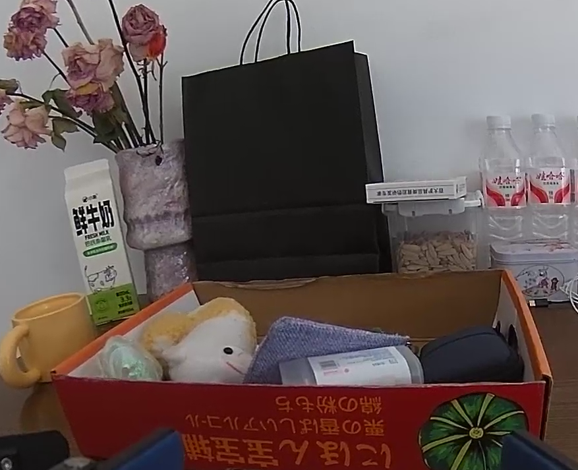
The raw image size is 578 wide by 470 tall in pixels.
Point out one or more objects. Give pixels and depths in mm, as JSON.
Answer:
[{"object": "purple cloth", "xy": [317, 343], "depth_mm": 289}, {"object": "labelled plastic bottle", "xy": [350, 370], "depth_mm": 275}, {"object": "dark pouch", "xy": [469, 356], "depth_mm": 283}]

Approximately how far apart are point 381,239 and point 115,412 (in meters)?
0.402

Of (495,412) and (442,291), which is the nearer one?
(495,412)

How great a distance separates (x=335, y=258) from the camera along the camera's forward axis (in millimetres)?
617

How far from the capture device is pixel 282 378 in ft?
0.902

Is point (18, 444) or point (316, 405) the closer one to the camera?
point (18, 444)

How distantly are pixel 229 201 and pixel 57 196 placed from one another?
446mm

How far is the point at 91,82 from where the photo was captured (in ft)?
1.927

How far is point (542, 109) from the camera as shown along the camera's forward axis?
0.603 meters

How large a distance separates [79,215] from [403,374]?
1.802 feet

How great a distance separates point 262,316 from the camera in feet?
1.671

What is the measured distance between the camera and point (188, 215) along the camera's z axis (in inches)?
27.27

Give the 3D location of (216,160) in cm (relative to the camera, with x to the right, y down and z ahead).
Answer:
(-9.8, -10.2, 65.4)

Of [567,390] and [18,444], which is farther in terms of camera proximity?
[567,390]

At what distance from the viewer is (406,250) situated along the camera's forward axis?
22.83 inches

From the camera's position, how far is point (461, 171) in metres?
0.655

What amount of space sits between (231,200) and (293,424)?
0.431 m

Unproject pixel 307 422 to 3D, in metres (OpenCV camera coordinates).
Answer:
(0.009, 0.103, 0.256)
